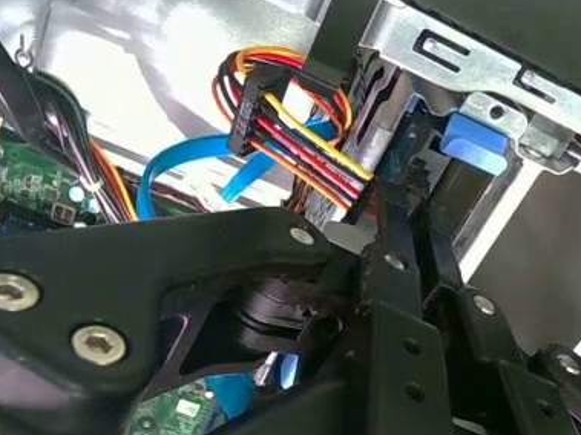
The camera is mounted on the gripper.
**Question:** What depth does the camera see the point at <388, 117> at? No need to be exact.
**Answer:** about 17 centimeters

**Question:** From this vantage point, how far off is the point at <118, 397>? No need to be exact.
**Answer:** about 7 centimeters

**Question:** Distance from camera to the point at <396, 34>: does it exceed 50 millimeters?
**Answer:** yes

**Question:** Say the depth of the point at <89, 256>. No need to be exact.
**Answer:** about 8 centimeters

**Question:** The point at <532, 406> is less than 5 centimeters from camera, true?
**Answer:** no

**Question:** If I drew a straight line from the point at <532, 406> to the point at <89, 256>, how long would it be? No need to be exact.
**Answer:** about 7 centimeters

